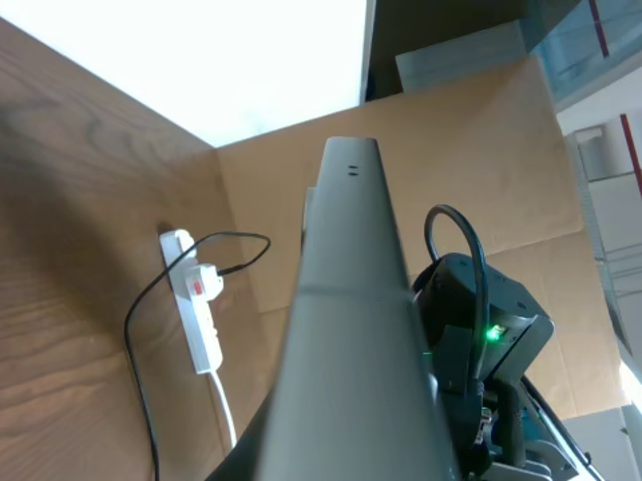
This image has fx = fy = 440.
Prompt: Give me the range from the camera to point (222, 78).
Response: About 66.4 cm

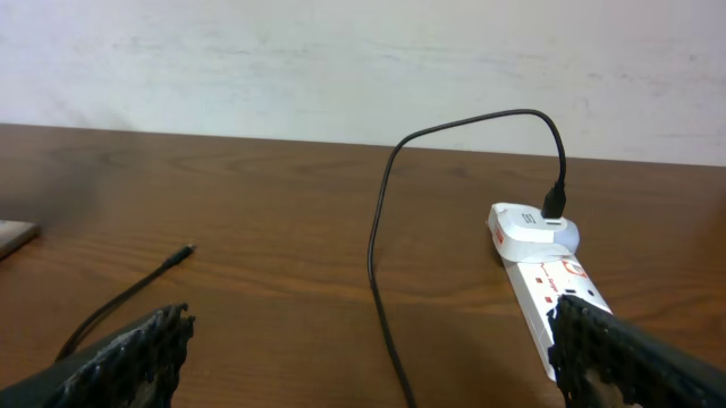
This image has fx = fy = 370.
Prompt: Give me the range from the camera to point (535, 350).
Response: About 28.2 cm

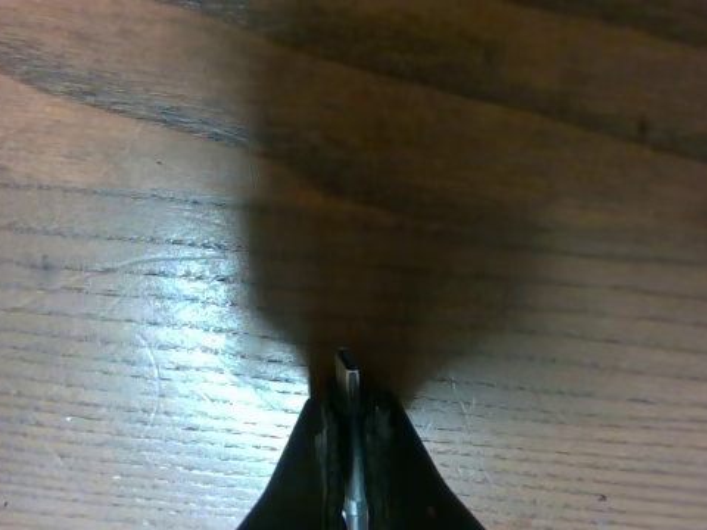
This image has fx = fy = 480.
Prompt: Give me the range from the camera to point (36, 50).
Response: About 7.1 cm

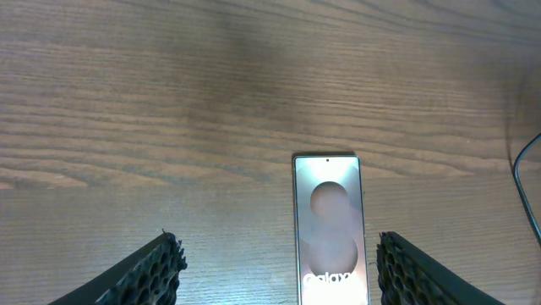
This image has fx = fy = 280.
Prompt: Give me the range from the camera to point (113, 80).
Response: About 27.6 cm

